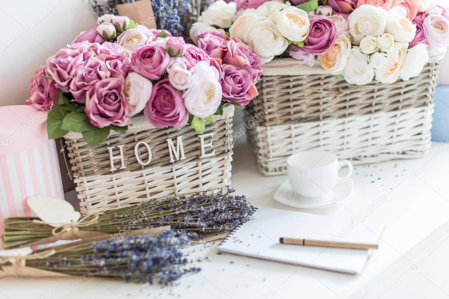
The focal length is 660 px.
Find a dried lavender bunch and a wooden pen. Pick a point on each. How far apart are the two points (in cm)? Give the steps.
Dried lavender bunch: pixel (150, 217), depth ≈ 96.2 cm
Wooden pen: pixel (327, 244), depth ≈ 91.4 cm
Gap in the image plane ≈ 25.3 cm
Depth gap = 96.2 - 91.4 = 4.8 cm
Distance = sqrt(gap in the image plane^2 + depth gap^2) = sqrt(25.3^2 + 4.8^2) = 25.8 cm
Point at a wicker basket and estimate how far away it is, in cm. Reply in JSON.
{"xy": [338, 116], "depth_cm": 114.8}
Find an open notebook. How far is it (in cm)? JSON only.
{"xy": [303, 227], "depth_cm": 96.5}
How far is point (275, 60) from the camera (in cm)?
108.4
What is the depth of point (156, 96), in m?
0.930
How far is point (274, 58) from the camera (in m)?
1.100
